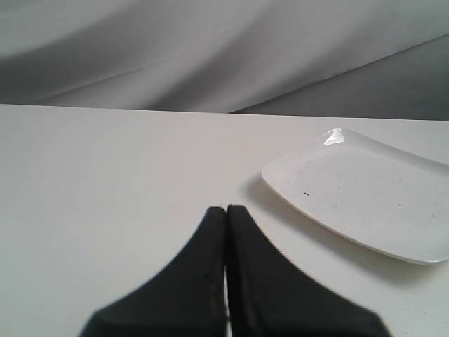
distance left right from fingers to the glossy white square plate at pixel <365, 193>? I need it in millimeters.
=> right by 176 millimeters
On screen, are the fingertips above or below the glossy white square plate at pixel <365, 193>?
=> below
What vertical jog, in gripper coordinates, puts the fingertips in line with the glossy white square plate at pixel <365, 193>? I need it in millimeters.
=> down by 129 millimeters
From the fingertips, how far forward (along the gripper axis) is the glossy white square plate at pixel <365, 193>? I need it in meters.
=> about 0.290 meters
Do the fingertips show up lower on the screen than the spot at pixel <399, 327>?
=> no
